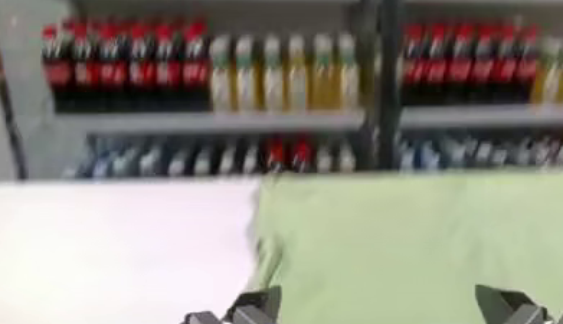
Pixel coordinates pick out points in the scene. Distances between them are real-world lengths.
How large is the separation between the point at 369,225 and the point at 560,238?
17.7 centimetres

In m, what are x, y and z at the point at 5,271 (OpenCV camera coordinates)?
(-0.238, 0.096, 0.447)

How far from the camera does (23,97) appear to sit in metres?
1.331

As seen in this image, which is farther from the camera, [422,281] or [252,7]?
[252,7]

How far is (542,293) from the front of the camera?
13.20 inches

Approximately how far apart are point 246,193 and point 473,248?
0.254 m

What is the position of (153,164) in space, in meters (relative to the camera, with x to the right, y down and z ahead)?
(-0.325, 0.009, 1.289)

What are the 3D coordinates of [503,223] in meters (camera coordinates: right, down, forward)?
(0.212, 0.059, 0.427)

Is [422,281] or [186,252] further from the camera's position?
[186,252]

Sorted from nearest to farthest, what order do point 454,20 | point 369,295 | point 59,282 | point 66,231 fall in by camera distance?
point 369,295, point 59,282, point 66,231, point 454,20

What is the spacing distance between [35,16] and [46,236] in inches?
40.97

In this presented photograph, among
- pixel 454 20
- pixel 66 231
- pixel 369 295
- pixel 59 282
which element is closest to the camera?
pixel 369 295

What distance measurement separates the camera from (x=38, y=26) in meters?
1.332

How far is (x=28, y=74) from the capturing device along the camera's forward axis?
4.358ft

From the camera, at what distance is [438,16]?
1.281 meters

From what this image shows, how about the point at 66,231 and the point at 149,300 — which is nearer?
the point at 149,300

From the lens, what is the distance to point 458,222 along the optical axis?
0.437 m

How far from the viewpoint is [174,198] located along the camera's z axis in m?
0.546

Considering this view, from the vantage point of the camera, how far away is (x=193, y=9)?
4.297ft

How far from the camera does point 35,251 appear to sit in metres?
0.473

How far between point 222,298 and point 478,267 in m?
0.209

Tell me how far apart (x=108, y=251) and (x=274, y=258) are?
0.161 m

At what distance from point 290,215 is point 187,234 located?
9.9cm
